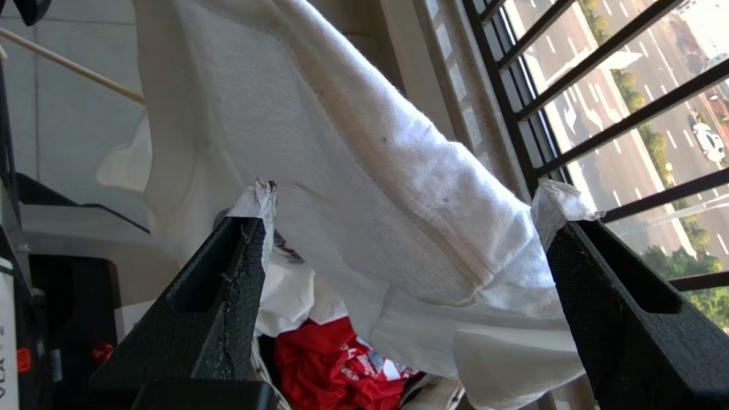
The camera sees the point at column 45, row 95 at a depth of 0.90 metres.
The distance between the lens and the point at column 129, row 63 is 0.97 metres.
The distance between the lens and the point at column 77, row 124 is 0.89 metres.
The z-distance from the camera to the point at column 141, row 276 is 0.55 metres.
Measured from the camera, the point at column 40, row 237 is 0.53 metres away.
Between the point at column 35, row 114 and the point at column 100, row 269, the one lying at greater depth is the point at column 35, row 114.
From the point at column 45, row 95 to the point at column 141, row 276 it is 0.63 metres.
